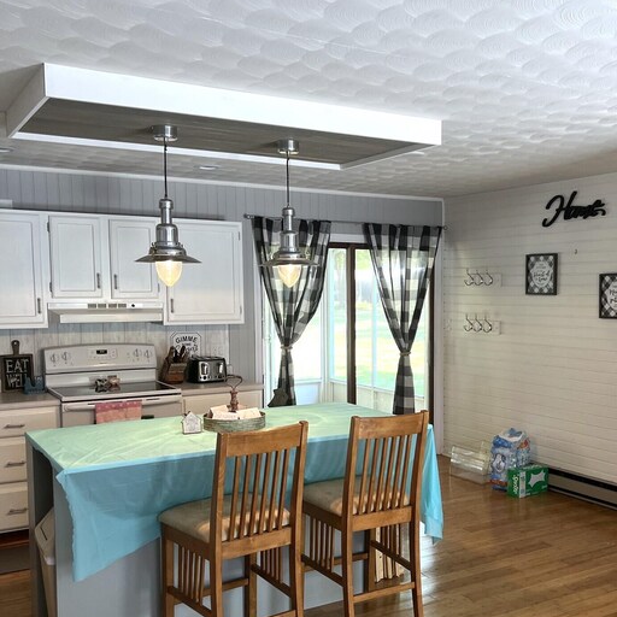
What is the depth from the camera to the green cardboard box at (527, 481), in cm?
633.2
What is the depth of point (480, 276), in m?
7.172
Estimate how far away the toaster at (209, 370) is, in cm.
587.5
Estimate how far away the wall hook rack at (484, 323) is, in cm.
718.4
